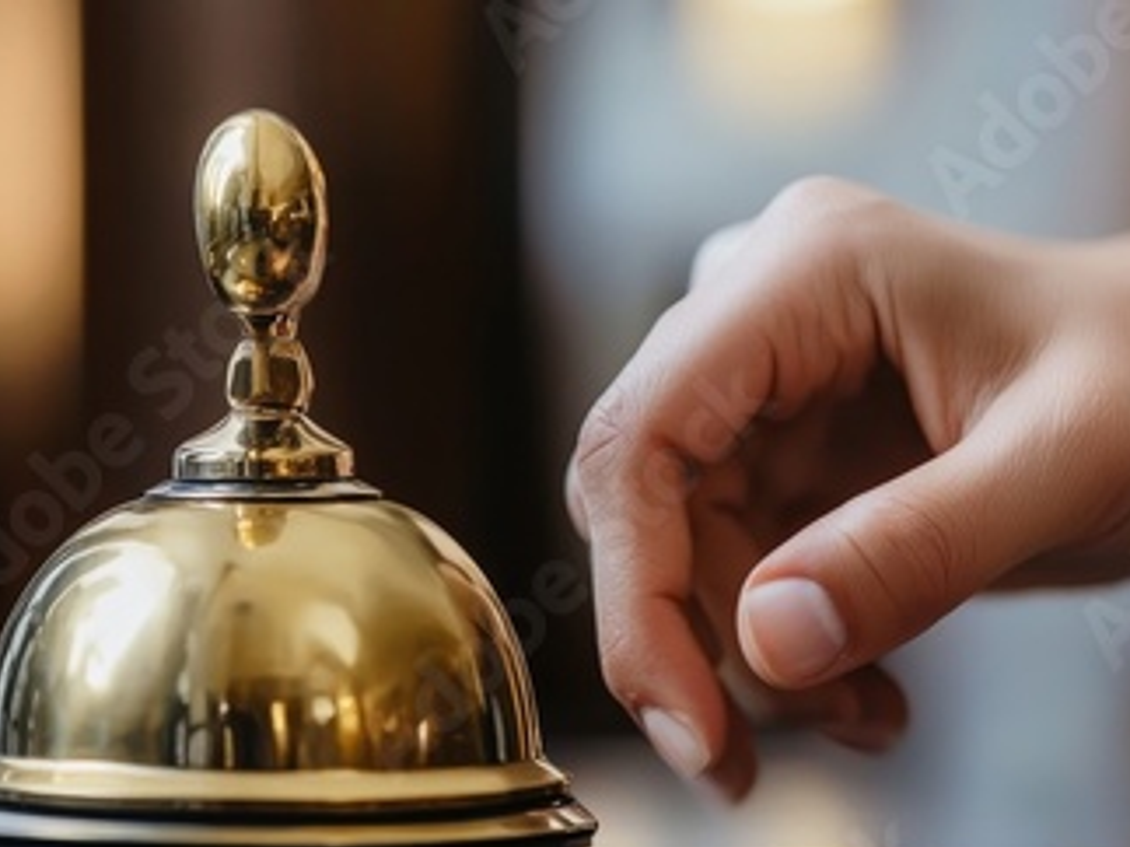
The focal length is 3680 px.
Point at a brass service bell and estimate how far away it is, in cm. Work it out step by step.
Location: (260, 617)
Endpoints: (253, 841), (274, 120)
Apparent span = sqrt((274 - 253)^2 + (841 - 120)^2) = 721 px
Physical span ≈ 10.1 cm
Distance = focal length * physical span / apparent span = 3680 * 10.1 / 721 = 51.6 cm
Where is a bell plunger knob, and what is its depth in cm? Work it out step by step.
Location: (267, 309)
Endpoints: (257, 110), (267, 484)
Apparent span = sqrt((267 - 257)^2 + (484 - 110)^2) = 374 px
Physical span ≈ 5.4 cm
Distance = focal length * physical span / apparent span = 3680 * 5.4 / 374 = 53.1 cm
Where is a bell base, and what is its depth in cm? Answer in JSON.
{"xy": [257, 831], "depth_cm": 49.6}
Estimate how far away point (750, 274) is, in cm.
74.6
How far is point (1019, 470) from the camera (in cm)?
70.8
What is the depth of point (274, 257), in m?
0.532
